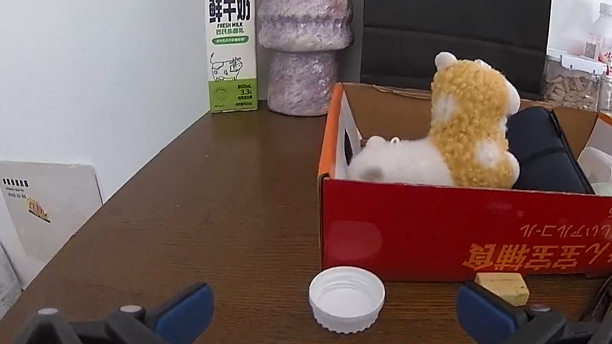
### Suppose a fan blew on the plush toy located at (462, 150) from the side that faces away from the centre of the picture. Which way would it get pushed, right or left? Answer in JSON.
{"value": "left"}

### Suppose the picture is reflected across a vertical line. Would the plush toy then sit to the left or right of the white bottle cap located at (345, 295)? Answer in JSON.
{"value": "left"}

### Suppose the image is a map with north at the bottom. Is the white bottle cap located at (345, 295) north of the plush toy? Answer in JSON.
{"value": "yes"}

